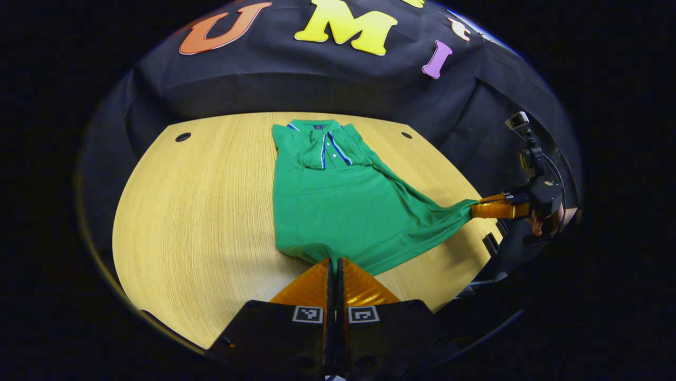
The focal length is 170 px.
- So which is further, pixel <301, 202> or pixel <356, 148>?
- pixel <356, 148>
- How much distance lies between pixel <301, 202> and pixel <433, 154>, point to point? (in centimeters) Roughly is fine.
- 54 cm
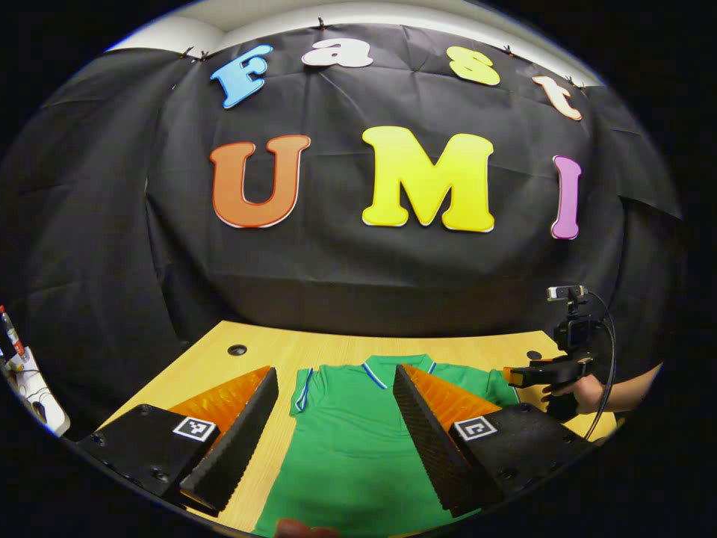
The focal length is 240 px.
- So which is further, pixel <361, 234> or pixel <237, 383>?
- pixel <361, 234>
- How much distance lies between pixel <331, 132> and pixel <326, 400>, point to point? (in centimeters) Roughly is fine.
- 70 cm
